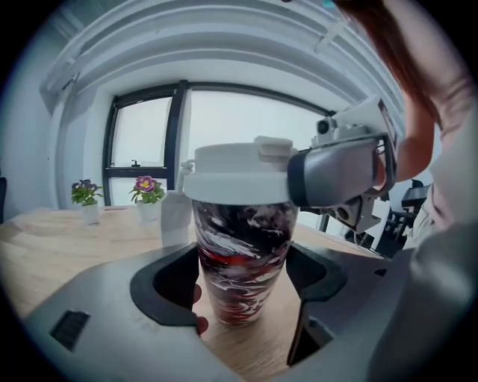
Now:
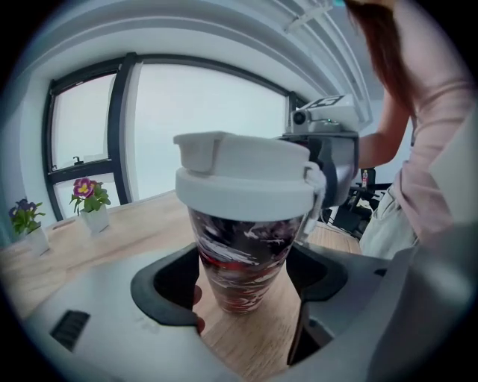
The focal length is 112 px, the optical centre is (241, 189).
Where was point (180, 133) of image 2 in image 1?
hidden
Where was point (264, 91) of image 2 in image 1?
[304, 113]
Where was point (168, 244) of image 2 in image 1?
hidden
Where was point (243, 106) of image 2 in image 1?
[285, 128]
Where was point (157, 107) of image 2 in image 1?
[209, 129]
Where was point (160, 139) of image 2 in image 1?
hidden
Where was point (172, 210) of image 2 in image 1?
hidden
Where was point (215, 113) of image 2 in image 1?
[259, 135]
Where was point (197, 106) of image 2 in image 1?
[243, 129]
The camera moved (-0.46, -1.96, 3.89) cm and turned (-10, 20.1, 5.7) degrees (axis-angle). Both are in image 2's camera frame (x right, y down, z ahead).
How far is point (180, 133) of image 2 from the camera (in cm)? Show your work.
In image 1: hidden, so can't triangulate
Depth: about 77.4 cm
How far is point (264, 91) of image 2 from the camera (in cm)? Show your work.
In image 1: (304, 113)
Lens distortion: too large to triangulate
Depth: about 96.9 cm
